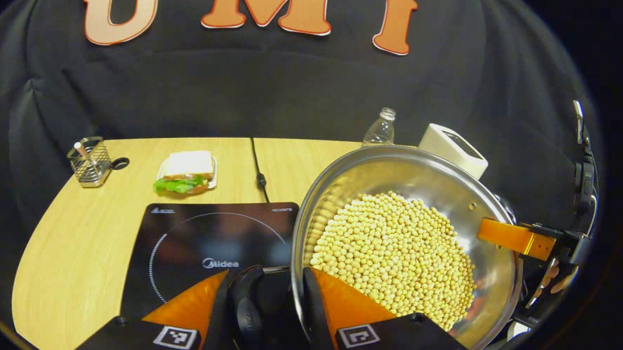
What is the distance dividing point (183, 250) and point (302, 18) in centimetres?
65.6

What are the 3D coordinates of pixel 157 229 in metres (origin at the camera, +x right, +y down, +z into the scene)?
(-0.237, 0.102, 0.280)

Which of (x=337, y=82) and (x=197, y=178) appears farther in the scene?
(x=337, y=82)

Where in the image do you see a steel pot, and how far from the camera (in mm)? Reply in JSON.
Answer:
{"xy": [397, 174], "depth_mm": 273}

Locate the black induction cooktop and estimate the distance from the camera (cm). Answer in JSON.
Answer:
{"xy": [187, 241], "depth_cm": 27.9}

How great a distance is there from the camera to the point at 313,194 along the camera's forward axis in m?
0.17

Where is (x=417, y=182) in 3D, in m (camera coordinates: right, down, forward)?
(0.145, 0.011, 0.279)

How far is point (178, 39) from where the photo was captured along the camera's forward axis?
420 mm

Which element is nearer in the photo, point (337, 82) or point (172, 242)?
point (172, 242)

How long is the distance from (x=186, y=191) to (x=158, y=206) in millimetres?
88

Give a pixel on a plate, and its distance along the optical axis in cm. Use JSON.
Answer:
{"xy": [213, 180], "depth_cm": 46.0}

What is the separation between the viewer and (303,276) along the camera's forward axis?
4.95 inches

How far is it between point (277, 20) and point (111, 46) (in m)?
0.50

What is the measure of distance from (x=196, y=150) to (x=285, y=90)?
1.079 ft

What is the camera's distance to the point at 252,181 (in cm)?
49.9

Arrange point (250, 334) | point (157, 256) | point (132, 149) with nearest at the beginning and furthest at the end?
point (250, 334), point (157, 256), point (132, 149)

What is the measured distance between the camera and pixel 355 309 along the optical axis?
0.09 metres

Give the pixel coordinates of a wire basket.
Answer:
[89, 162]

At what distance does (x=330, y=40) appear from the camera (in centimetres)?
52.6

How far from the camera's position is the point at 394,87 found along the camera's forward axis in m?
0.67

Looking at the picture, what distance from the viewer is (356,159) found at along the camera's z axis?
0.23 m
